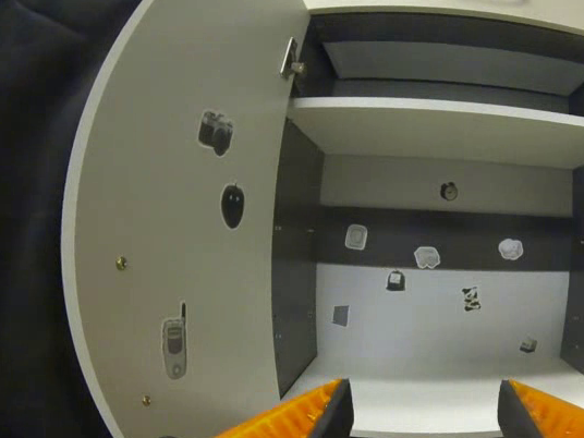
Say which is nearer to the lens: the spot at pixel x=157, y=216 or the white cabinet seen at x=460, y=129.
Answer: The spot at pixel x=157, y=216.
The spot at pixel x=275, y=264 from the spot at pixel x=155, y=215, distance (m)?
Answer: 0.237 m.
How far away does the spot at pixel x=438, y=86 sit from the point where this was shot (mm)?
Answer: 590 mm.
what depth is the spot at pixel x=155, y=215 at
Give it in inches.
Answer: 8.2 in.
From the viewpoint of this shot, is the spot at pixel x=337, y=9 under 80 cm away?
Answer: Yes.
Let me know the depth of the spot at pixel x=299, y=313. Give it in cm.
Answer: 52.5 cm.
